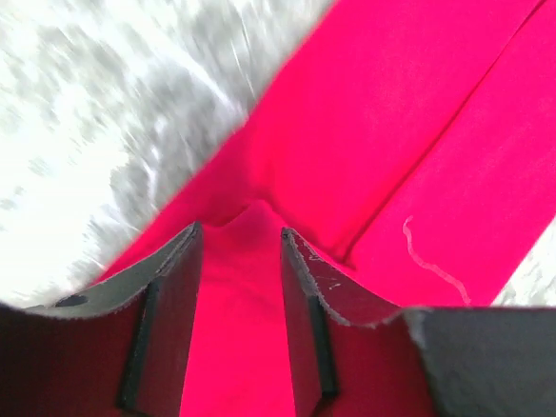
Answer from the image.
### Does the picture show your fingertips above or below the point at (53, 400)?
Above

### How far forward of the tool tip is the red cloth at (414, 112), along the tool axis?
9.7 cm

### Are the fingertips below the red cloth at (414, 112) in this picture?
Yes

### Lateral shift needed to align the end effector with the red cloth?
Right by 10.0 cm

